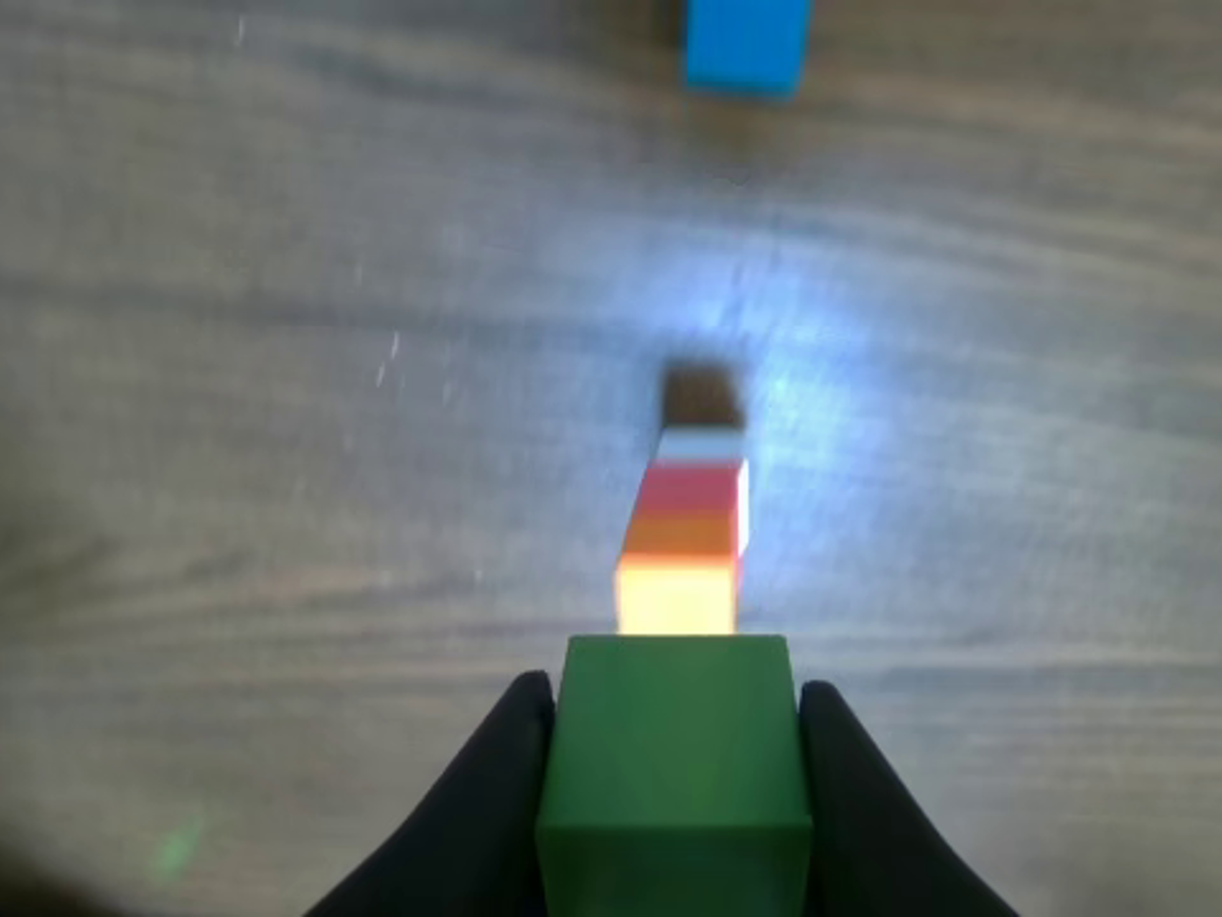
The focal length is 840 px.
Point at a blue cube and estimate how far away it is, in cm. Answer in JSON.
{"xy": [752, 39], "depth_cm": 18.8}
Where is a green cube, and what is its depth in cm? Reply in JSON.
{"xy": [668, 767], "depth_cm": 7.8}
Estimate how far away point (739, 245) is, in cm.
22.9
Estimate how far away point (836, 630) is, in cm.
27.6
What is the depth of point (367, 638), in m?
0.29
